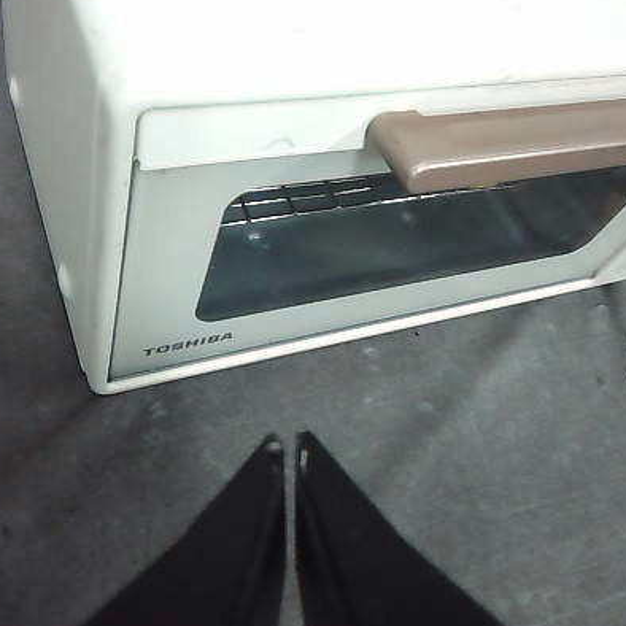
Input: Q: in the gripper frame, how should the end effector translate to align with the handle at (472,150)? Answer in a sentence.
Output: To aim the arm at the handle at (472,150), jog it 5.6 cm right and 3.2 cm up.
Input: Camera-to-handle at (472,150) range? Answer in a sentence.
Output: The handle at (472,150) sits 22.3 cm from the camera.
